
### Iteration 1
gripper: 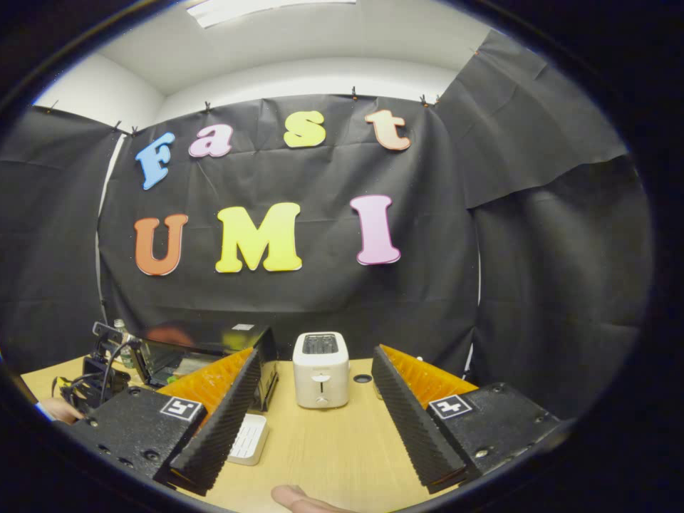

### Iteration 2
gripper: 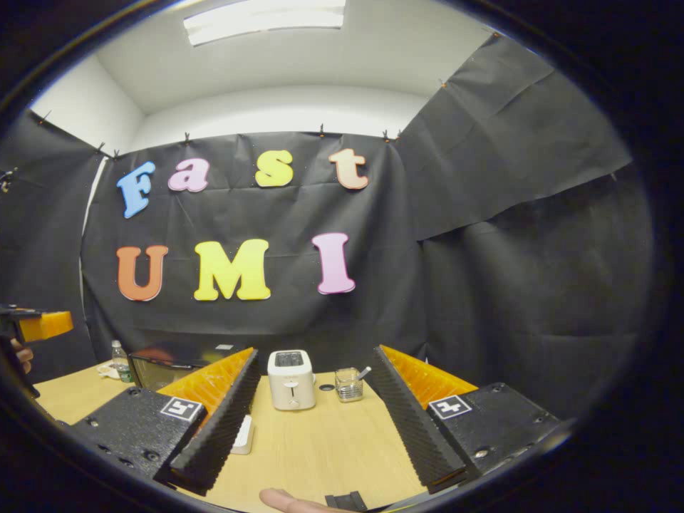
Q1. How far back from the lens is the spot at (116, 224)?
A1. 30.3 inches.

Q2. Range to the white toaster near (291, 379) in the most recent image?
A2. 20.3 inches.

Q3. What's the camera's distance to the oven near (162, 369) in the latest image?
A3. 16.8 inches.

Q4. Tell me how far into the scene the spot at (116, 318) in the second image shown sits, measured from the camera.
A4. 26.9 inches.

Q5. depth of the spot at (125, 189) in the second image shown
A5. 31.6 inches.

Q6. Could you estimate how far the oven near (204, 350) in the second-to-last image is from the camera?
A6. 13.9 inches.

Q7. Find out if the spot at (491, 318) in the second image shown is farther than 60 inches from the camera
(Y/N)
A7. N.

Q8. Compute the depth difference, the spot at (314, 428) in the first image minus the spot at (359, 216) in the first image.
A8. -20.6 inches.

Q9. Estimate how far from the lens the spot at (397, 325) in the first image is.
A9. 32.6 inches.

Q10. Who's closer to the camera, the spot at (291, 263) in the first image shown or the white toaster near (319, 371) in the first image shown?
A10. The white toaster near (319, 371) in the first image shown.

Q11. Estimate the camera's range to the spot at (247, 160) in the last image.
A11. 40.6 inches.

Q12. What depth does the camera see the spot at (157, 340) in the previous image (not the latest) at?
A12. 14.0 inches.

